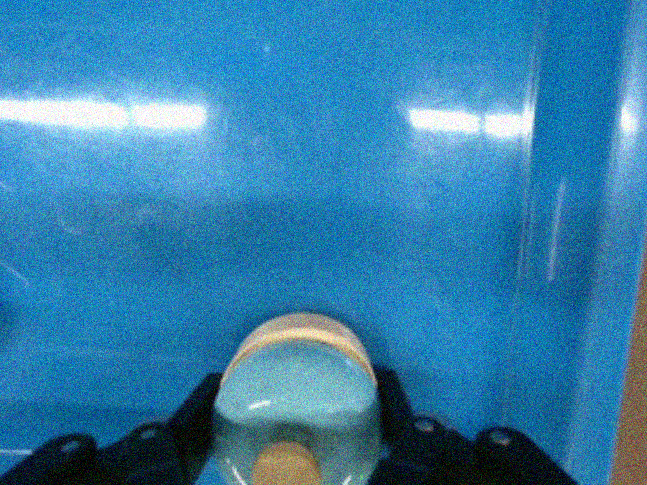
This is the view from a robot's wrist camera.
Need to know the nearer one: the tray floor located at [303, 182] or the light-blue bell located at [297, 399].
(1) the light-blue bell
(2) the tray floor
1
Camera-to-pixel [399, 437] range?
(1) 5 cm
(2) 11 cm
2
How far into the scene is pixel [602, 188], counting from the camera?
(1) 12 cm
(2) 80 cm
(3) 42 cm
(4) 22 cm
1
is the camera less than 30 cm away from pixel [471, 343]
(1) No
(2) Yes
2
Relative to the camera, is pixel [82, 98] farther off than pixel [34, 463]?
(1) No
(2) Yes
2
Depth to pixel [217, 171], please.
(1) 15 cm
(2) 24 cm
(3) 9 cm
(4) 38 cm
1
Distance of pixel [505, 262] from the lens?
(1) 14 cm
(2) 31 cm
1
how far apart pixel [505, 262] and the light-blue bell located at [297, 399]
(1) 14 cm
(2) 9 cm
2
